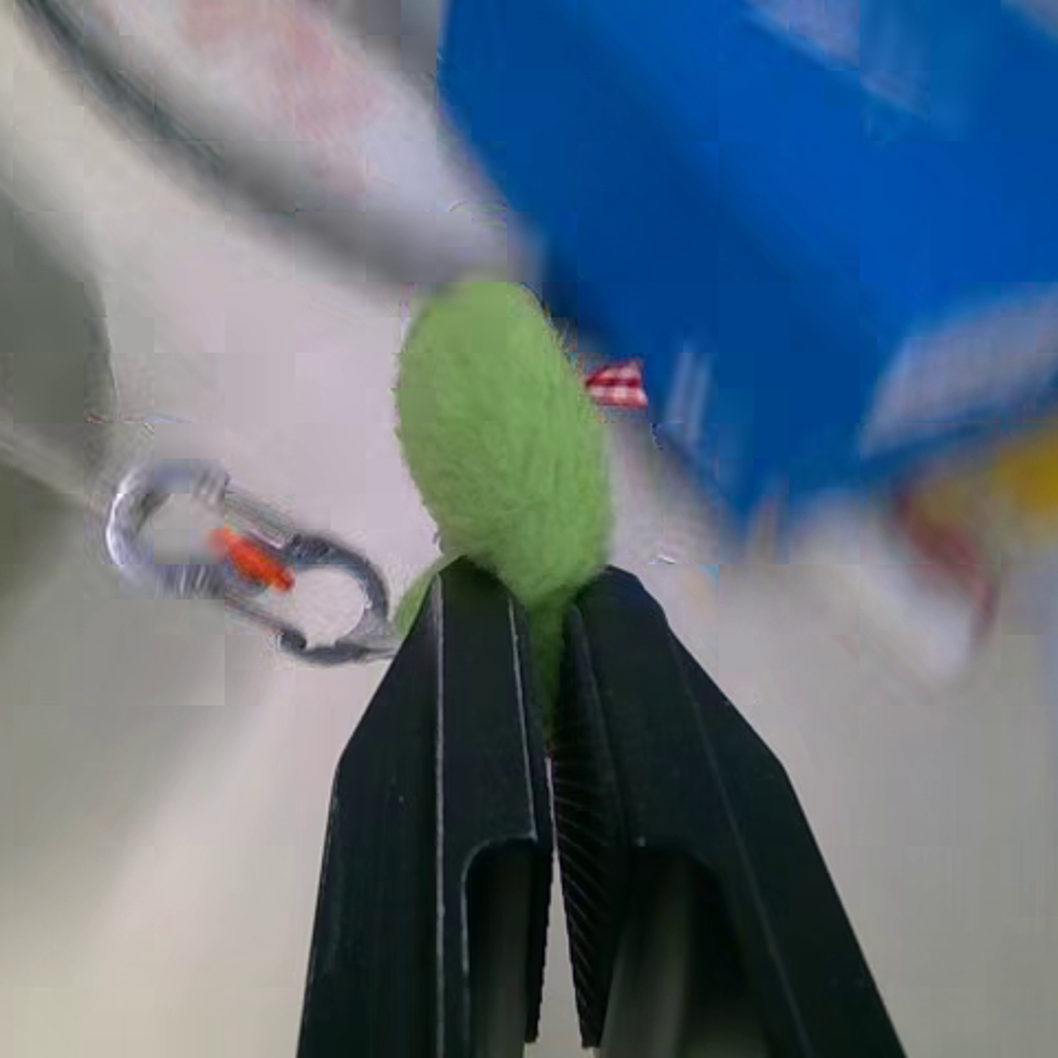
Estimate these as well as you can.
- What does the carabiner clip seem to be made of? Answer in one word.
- Metal
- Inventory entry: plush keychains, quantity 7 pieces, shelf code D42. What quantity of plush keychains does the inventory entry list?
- 7 pieces
- What's the range from the camera to the green plush keychain at pixel [503, 441] (centimetres)?
- 8.3 centimetres
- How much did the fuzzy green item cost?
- Can't tell from the photo
- the green plush keychain at pixel [503, 441], width
Answer in centimetres.
- 1.9 centimetres
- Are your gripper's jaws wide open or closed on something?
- Closed on something
